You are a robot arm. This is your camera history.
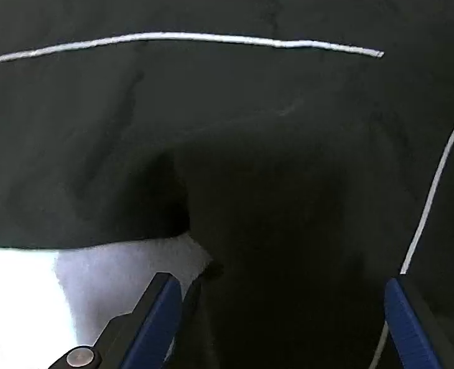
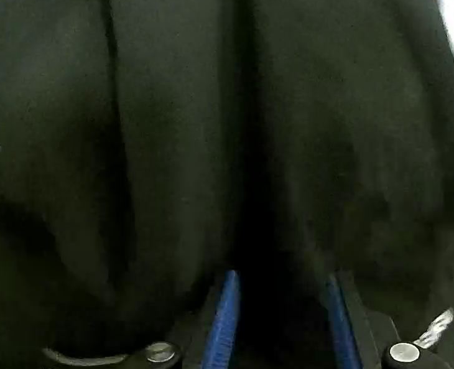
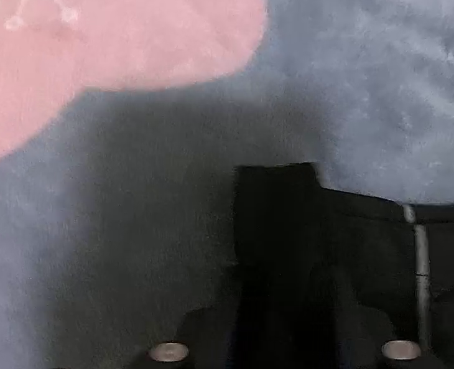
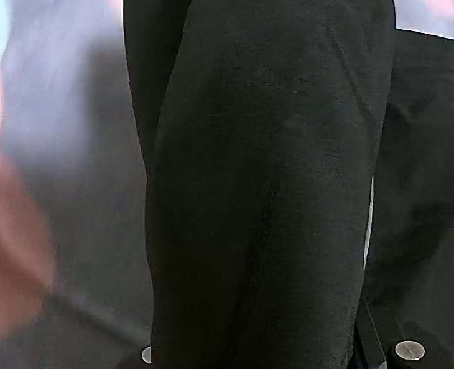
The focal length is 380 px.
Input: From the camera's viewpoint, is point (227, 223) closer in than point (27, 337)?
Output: Yes
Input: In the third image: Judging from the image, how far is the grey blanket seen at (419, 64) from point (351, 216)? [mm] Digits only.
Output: 78
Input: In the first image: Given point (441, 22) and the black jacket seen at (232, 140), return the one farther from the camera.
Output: point (441, 22)
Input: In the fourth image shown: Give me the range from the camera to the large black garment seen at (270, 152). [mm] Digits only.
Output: 67
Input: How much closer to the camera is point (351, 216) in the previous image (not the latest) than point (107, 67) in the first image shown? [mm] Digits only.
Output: 62
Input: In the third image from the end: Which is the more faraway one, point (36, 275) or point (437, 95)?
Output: point (437, 95)
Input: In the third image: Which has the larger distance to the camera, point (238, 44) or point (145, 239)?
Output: point (238, 44)
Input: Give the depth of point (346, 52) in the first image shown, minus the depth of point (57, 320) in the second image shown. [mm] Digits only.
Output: 54
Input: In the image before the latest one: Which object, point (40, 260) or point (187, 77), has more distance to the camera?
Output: point (187, 77)
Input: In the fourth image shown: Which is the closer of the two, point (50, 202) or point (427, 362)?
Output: point (427, 362)
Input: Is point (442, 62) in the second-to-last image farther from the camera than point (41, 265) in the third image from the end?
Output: Yes
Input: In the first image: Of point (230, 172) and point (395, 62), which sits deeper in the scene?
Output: point (395, 62)
